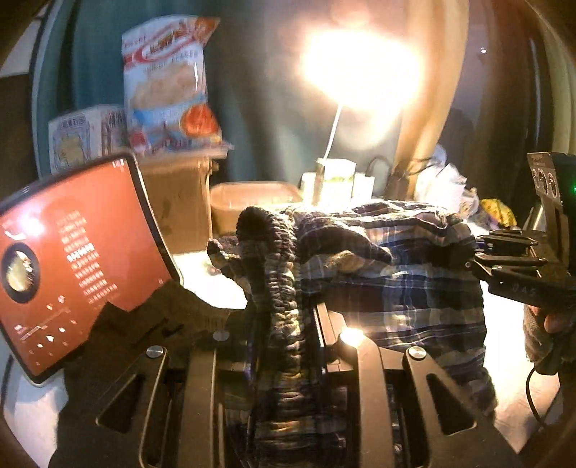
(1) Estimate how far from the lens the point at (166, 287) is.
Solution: Around 20.3 cm.
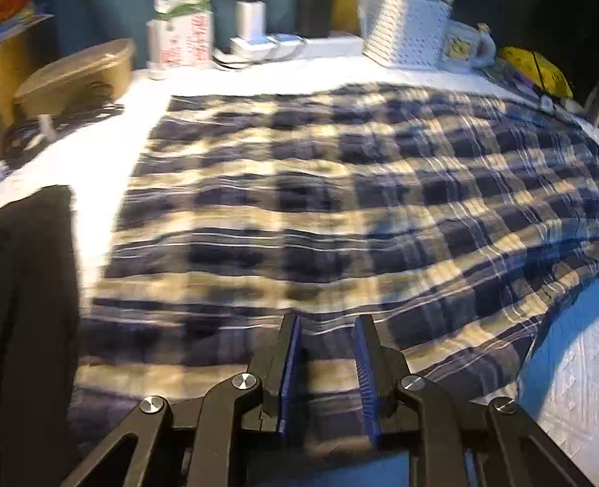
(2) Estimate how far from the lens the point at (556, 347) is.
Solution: Around 12.8 cm.
